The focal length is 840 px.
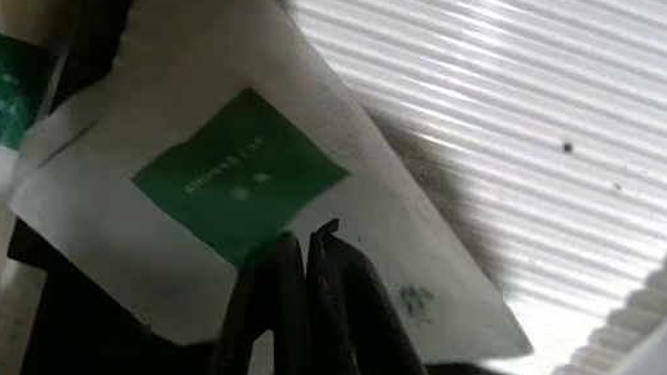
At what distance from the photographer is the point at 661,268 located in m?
0.19

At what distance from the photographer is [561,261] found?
0.19 metres

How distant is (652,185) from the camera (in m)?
0.19

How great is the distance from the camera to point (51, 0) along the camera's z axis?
0.760ft

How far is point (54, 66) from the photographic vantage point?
0.23 m

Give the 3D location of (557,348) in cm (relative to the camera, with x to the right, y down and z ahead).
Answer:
(4.9, 3.6, 19.0)

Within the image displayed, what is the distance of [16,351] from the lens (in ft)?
0.76

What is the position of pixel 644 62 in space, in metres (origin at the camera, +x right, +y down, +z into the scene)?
(0.064, -0.025, 0.190)

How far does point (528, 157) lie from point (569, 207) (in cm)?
1.4

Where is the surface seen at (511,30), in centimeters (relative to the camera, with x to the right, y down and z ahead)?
(3.6, -3.2, 18.6)

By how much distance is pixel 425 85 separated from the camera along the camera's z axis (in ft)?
0.60

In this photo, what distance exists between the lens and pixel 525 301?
0.19m

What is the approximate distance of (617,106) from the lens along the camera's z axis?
0.19 metres
